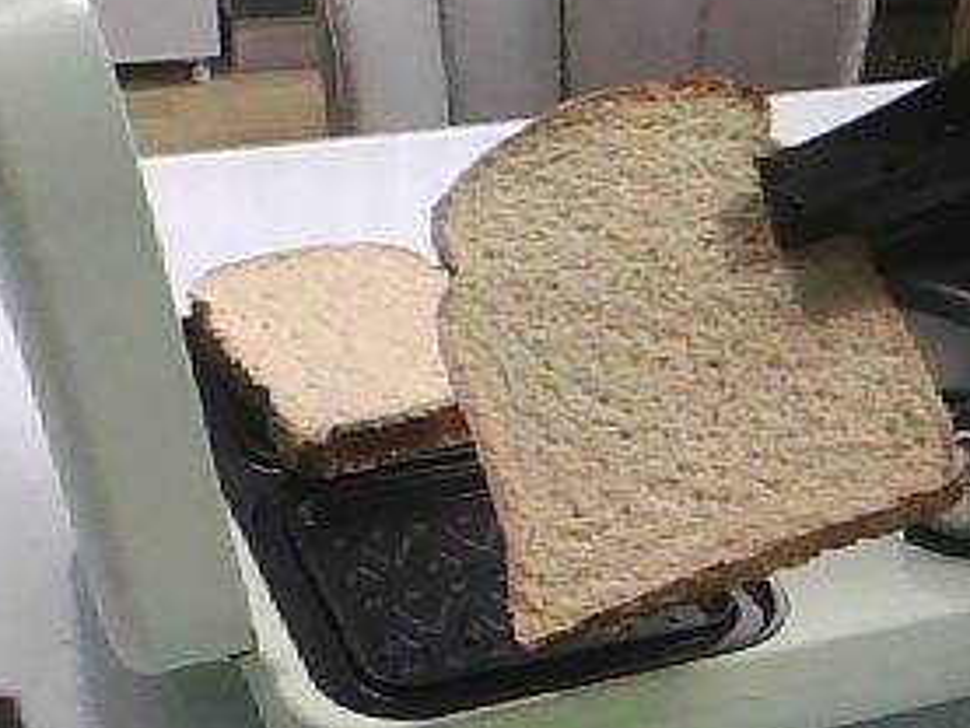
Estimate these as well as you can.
Q: Distance of the bread at (705, 407) from the lens?
A: 0.374 m
Q: Measure the width of the bread at (705, 407) from the image.
A: 0.094 m
